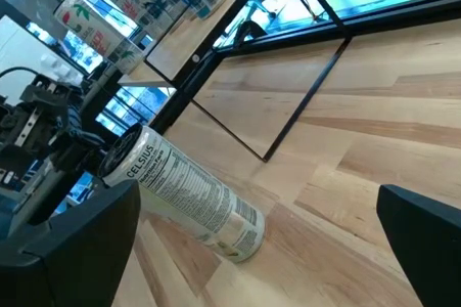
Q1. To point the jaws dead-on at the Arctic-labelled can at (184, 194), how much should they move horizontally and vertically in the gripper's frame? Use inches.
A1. 2.0 inches left, 3.2 inches down

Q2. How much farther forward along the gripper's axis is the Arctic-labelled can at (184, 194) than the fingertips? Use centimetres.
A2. About 14.2 centimetres

